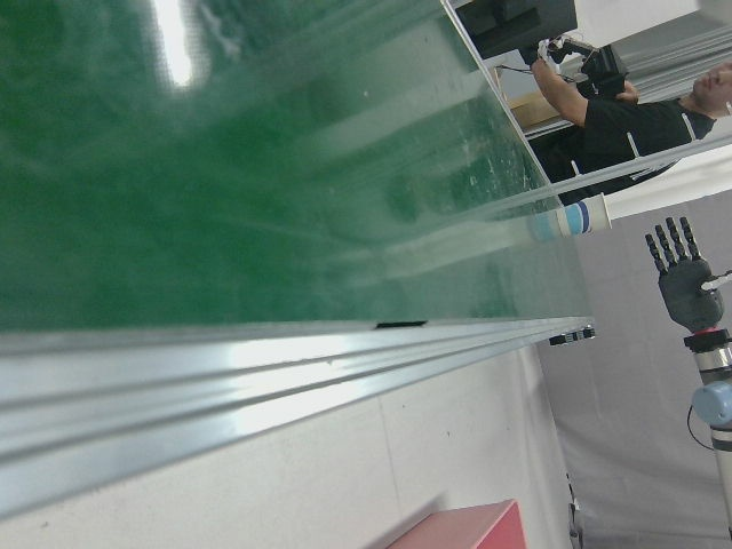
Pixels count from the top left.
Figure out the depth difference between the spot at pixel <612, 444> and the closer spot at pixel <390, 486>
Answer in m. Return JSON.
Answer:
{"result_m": 0.97}
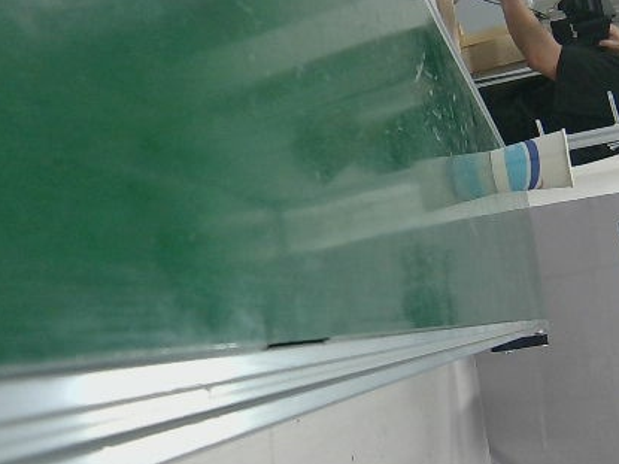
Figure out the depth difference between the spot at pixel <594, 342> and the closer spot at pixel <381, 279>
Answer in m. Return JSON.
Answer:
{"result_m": 1.30}
